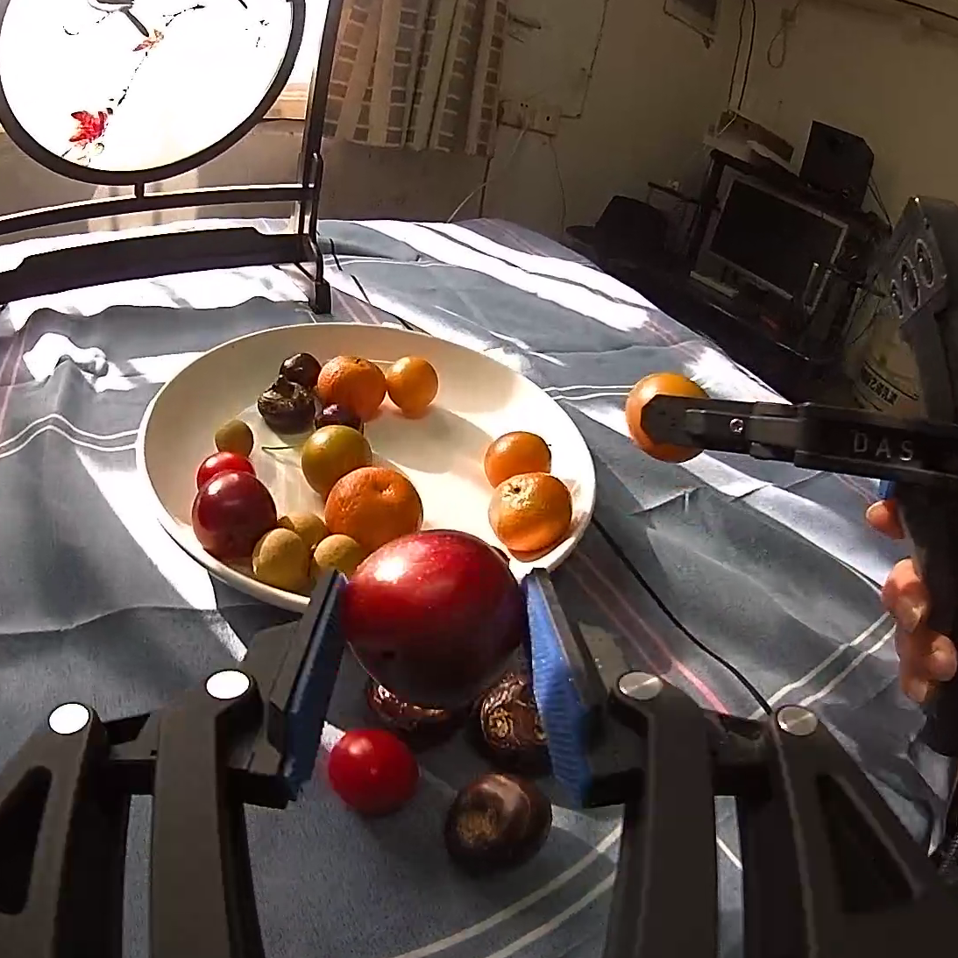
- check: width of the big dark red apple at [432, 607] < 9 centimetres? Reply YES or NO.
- YES
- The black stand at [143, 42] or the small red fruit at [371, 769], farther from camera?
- The black stand
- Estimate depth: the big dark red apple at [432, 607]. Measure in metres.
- About 0.106 metres
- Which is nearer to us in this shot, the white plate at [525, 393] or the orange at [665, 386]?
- The orange
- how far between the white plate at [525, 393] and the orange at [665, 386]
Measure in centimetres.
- About 17.0 centimetres
